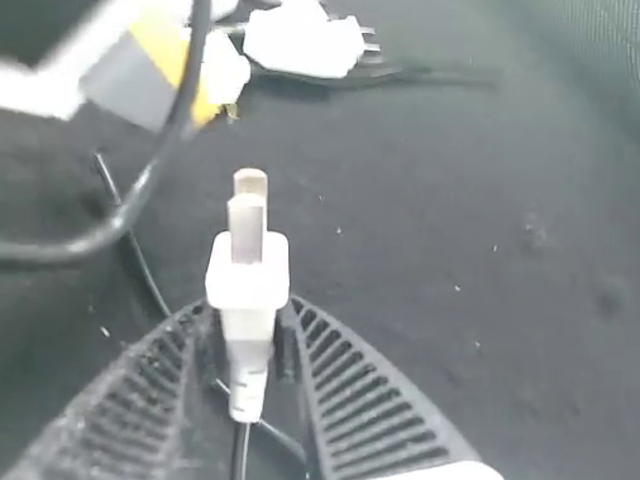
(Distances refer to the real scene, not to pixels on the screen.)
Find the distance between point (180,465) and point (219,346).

0.034 metres

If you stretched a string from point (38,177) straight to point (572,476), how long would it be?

0.232 metres

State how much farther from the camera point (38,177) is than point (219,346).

0.077 metres

